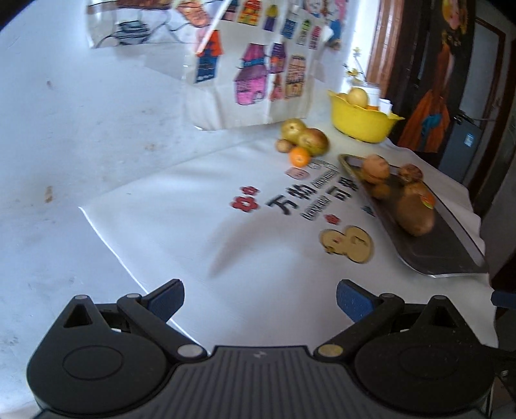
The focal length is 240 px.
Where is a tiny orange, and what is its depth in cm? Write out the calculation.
Location: (300, 157)
Edges: (295, 147), (304, 166)
Size in the image = sqrt((304 - 295)^2 + (166 - 147)^2) = 21 px
Real size: about 3.4 cm
Distance = focal length * real size / size in the image = 240 * 3.4 / 21 = 38.9 cm
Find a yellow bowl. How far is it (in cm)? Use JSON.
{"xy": [362, 124], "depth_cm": 52.0}
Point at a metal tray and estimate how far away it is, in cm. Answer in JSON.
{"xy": [445, 252], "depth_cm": 26.2}
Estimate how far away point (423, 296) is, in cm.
20.1
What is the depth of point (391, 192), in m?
0.369
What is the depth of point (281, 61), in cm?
37.5
